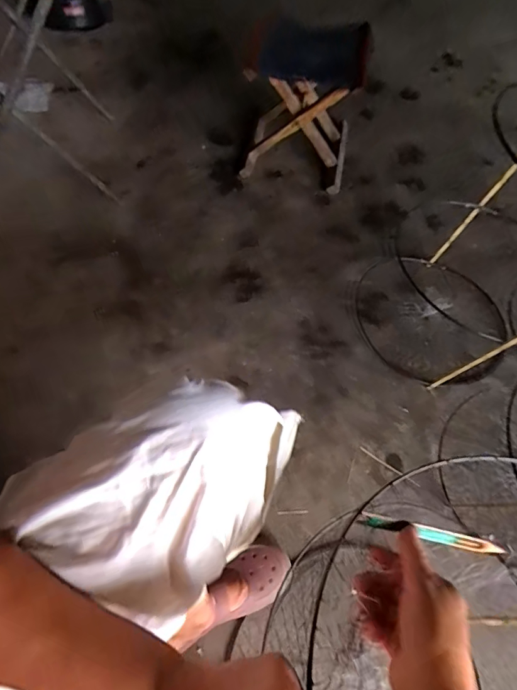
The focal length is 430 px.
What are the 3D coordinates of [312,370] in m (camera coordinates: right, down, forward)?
(0.105, 0.049, 0.826)

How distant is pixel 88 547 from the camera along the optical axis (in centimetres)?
29.7

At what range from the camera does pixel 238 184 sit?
1.11 metres

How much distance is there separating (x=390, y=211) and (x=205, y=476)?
1004mm

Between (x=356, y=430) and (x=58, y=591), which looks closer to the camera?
(x=58, y=591)

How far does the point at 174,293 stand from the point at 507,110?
1212mm

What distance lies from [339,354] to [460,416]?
9.97 inches

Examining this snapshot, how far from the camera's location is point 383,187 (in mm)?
1136

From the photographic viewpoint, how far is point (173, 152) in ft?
3.81

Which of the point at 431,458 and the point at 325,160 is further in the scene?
the point at 325,160

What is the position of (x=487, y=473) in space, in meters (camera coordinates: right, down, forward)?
(0.420, 0.234, 0.786)

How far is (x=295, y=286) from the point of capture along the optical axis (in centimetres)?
93.2

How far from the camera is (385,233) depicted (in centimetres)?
109.8

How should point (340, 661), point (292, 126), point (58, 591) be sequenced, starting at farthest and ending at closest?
1. point (292, 126)
2. point (340, 661)
3. point (58, 591)

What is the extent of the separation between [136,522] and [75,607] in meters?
0.06

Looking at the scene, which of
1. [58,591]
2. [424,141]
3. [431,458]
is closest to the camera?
[58,591]

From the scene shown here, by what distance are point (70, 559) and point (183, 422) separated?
0.12 m

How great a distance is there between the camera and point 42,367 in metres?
0.82

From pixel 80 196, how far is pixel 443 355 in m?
0.91

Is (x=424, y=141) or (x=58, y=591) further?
(x=424, y=141)

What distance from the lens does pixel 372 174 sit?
1137 mm

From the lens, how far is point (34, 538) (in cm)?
30.6

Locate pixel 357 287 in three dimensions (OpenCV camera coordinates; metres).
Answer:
(0.218, -0.127, 0.946)
